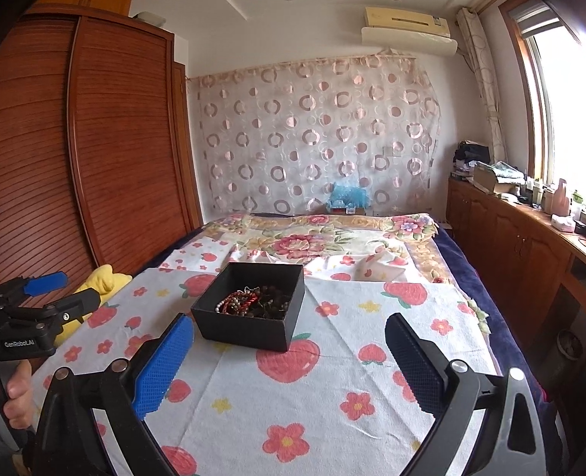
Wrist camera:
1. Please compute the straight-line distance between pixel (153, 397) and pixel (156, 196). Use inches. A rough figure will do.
51 in
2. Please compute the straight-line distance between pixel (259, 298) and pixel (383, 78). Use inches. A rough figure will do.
83 in
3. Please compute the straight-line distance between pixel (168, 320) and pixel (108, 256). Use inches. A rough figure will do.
30 in
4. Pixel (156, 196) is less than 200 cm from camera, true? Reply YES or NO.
YES
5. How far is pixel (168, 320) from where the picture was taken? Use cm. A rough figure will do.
34 cm
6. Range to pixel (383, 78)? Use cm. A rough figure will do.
160 cm
